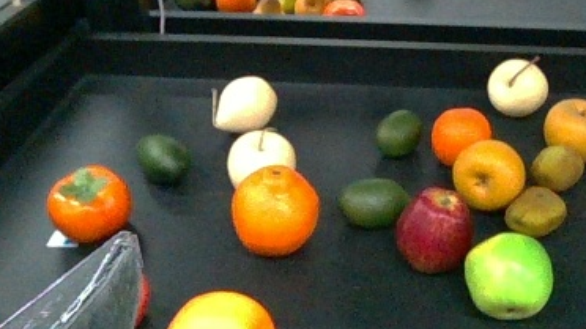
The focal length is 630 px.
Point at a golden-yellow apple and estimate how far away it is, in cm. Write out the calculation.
Pixel: (487, 175)
Edges: (463, 149), (513, 199)
Apparent size = √((513 - 463)² + (199 - 149)²) = 71 px
Physical size ≈ 8.3 cm
Depth = focal length × physical size / apparent size = 630 × 8.3 / 71 = 73.6 cm
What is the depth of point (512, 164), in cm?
74.3
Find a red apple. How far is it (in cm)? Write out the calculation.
Pixel: (435, 230)
Edges: (434, 188), (434, 274)
Apparent size = 274 - 188 = 86 px
Physical size ≈ 9.1 cm
Depth = focal length × physical size / apparent size = 630 × 9.1 / 86 = 66.7 cm
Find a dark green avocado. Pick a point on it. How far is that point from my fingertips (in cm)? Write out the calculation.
Where the fingertips would meet: at (386, 258), depth ≈ 10.0 cm
Dark green avocado: at (163, 158), depth ≈ 78.0 cm
Ahead = object depth - fingertip depth = 78.0 - 10.0 = 68.0 cm
Right of the fingertips ≈ -22.4 cm
Down from the fingertips ≈ 2.8 cm
Total distance = √(ahead² + right² + down²) = √(68.0² + (-22.4)² + 2.8²) = 71.6 cm
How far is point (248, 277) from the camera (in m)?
0.67
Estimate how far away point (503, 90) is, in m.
0.95
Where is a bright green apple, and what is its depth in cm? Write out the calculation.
Pixel: (511, 276)
Edges: (463, 277), (553, 277)
Apparent size = 553 - 463 = 90 px
Physical size ≈ 8.4 cm
Depth = focal length × physical size / apparent size = 630 × 8.4 / 90 = 58.8 cm
